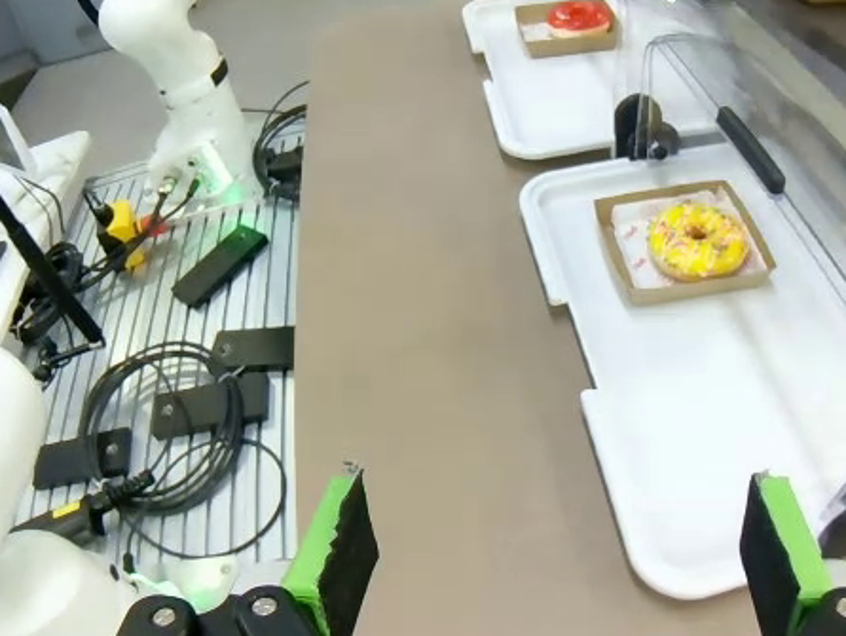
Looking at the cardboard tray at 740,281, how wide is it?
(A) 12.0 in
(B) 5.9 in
(B)
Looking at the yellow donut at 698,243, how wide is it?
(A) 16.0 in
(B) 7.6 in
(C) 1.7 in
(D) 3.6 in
(D)
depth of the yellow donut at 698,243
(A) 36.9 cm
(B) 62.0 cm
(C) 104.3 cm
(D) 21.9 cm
(B)
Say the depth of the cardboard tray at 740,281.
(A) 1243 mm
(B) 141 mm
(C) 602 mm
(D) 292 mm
(C)
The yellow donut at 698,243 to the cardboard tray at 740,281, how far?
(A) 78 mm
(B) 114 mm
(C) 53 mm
(C)
